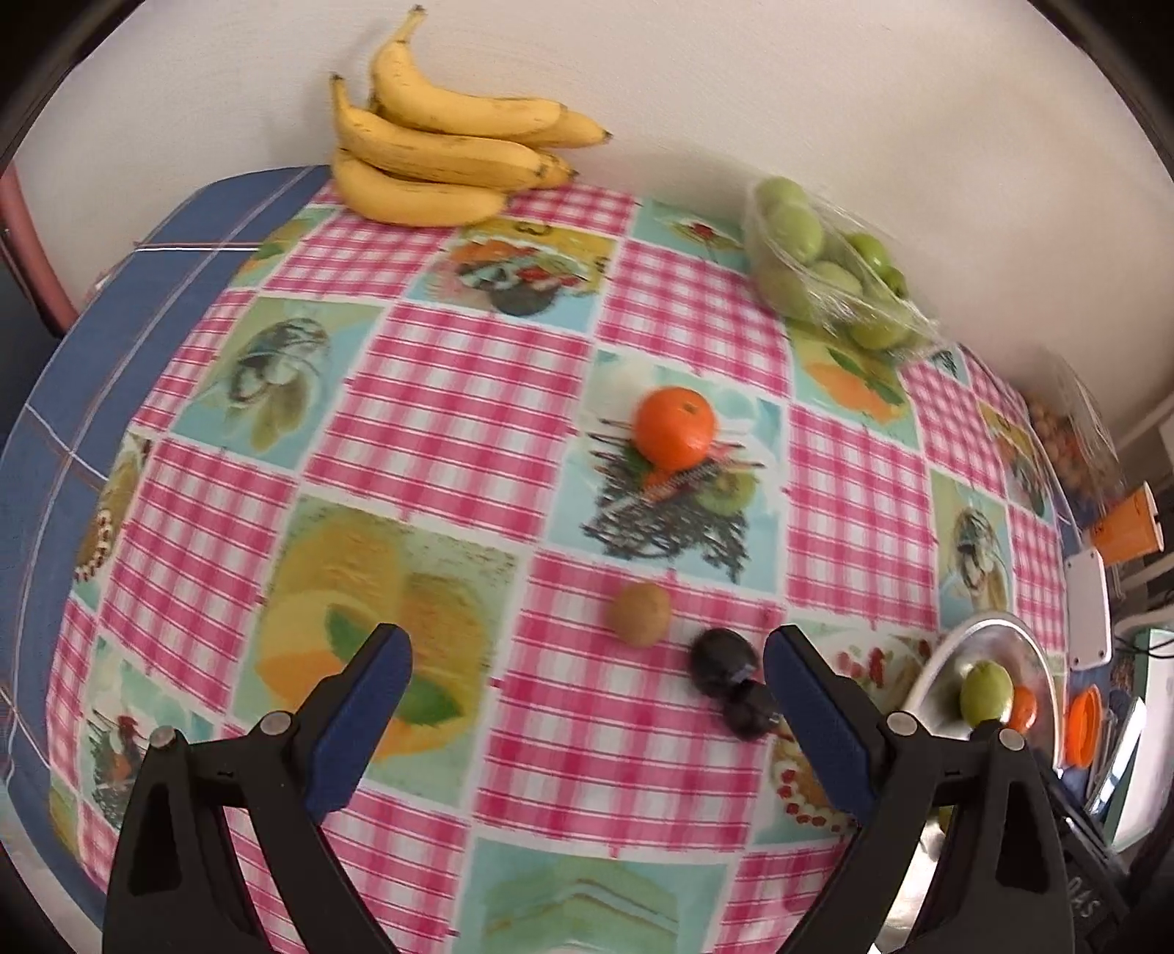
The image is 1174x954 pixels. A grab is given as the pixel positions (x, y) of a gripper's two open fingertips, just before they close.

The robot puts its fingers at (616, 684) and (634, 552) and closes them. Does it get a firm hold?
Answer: Yes

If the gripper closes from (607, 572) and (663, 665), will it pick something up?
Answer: Yes

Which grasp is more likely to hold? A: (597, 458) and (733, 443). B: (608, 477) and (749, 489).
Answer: A

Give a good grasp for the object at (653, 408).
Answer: [[612, 409], [718, 472]]

